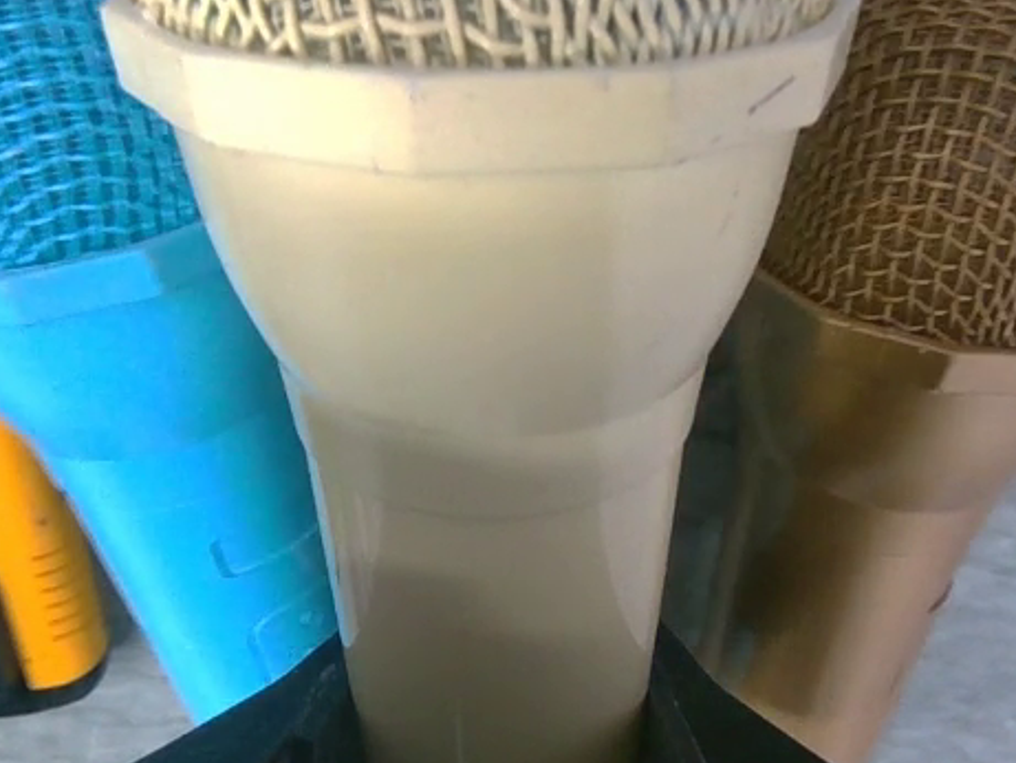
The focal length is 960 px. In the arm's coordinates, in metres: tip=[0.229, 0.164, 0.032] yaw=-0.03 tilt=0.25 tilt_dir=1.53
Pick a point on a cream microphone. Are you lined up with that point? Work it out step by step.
Cream microphone: at (485, 146)
Going straight down, the gripper lands at: (509, 620)
Error right in the picture ≈ 0.001 m
Error up in the picture ≈ 0.085 m
Picture right, in the arm's axes = (cos(yaw), sin(yaw)) = (cos(-0.03), sin(-0.03)) = (1.000, -0.030)
Picture up, in the arm's axes = (-sin(yaw), cos(yaw)) = (0.030, 1.000)
Move = error right * picture right + error up * picture up = 0.001 * (1.000, -0.030) + 0.085 * (0.030, 1.000) = (0.004, 0.085) m
Goal = tip + move = (0.229, 0.164) + (0.004, 0.085) = (0.233, 0.249) m
Distance to move = sqrt(0.004^2 + 0.085^2) = 0.085 m
Lined up (within 0.02 m)? 0.085 >= 0.02, so no
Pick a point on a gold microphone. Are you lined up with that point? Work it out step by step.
Gold microphone: at (946, 301)
Going straight down, the gripper lands at: (509, 620)
Error right in the picture ≈ 0.046 m
Error up in the picture ≈ 0.061 m
Picture right, in the arm's axes = (cos(yaw), sin(yaw)) = (cos(-0.03), sin(-0.03)) = (1.000, -0.030)
Picture up, in the arm's axes = (-sin(yaw), cos(yaw)) = (0.030, 1.000)
Move = error right * picture right + error up * picture up = 0.046 * (1.000, -0.030) + 0.061 * (0.030, 1.000) = (0.048, 0.060) m
Goal = tip + move = (0.229, 0.164) + (0.048, 0.060) = (0.277, 0.224) m
Distance to move = sqrt(0.048^2 + 0.060^2) = 0.077 m
Lined up (within 0.02 m)? 0.077 >= 0.02, so no
